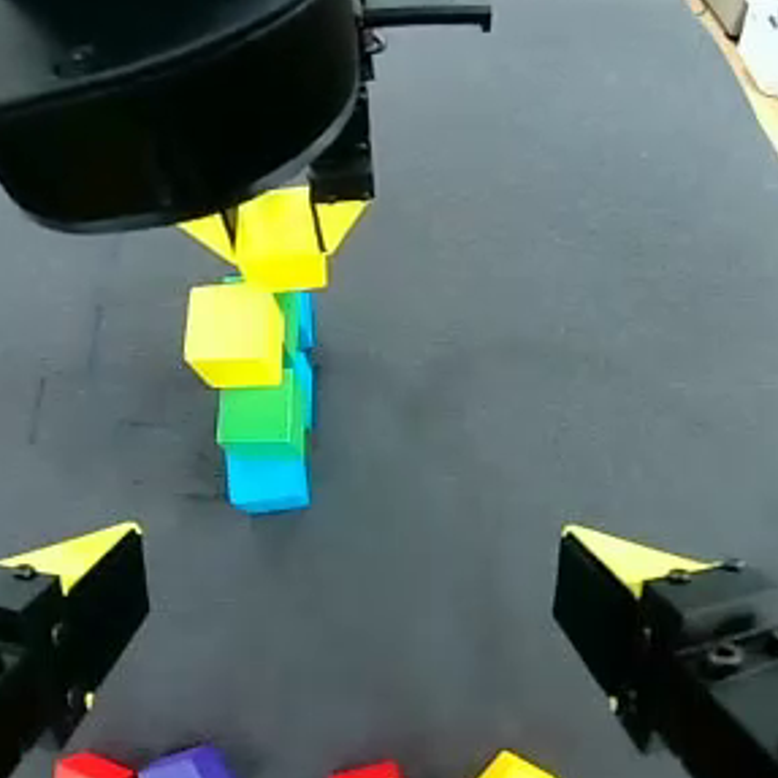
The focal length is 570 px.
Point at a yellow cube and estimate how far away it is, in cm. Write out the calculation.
Pixel: (234, 329)
Opposite edges: (234, 285), (234, 386)
Span in the image = 386 - 285 = 101 px
True span: about 3.7 cm
Distance from the camera = focal length * true span / span in the image = 570 * 3.7 / 101 = 20.9 cm
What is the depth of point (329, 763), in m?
0.203
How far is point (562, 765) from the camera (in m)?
0.190
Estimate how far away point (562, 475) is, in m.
0.252
